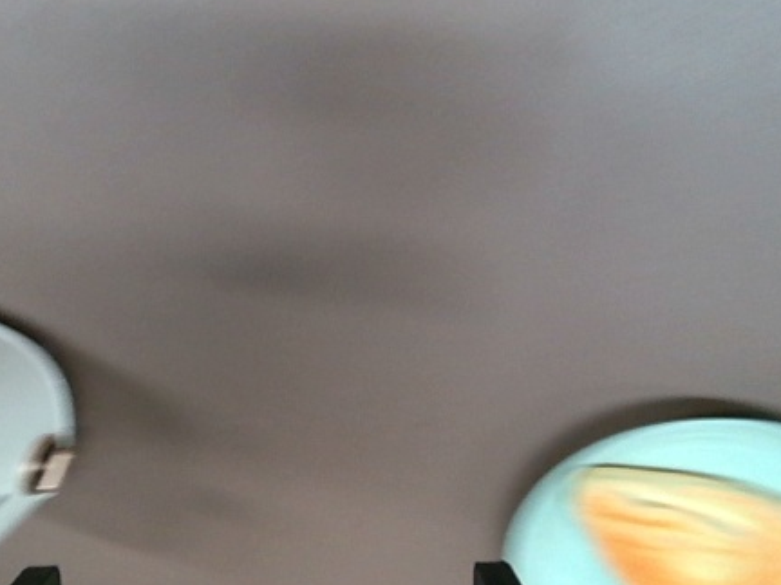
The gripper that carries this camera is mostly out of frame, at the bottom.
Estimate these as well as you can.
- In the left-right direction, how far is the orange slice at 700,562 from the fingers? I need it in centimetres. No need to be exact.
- 20 cm to the right
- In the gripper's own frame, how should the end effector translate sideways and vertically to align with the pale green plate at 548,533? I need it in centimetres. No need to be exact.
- 14 cm to the right, then 10 cm down
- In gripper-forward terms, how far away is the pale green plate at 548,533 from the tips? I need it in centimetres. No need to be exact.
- 22 cm
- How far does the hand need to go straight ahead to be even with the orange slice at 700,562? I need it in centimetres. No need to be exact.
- 18 cm
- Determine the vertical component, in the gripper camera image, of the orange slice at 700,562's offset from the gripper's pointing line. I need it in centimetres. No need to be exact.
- 9 cm down
